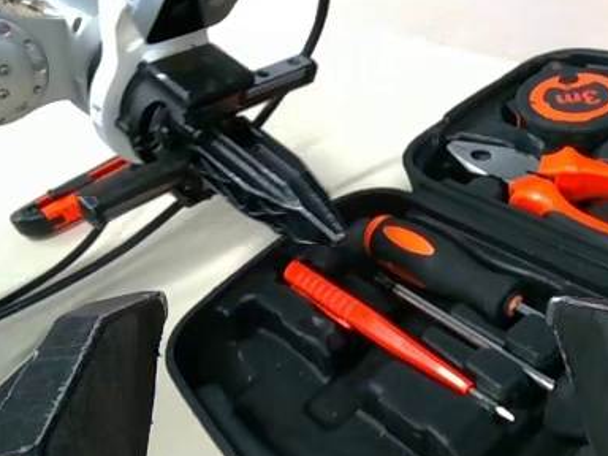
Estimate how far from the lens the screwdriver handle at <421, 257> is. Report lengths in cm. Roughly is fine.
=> The screwdriver handle at <421, 257> sits about 26 centimeters away.
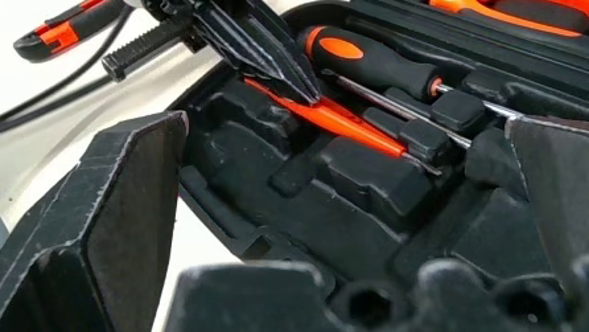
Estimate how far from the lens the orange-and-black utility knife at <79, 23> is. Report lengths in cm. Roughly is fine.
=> The orange-and-black utility knife at <79, 23> sits about 41 centimeters away.
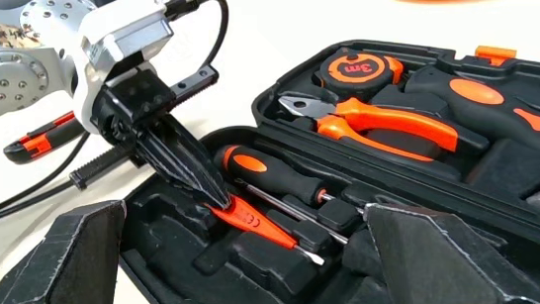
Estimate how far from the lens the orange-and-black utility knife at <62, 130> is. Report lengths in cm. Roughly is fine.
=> The orange-and-black utility knife at <62, 130> sits about 32 centimeters away.
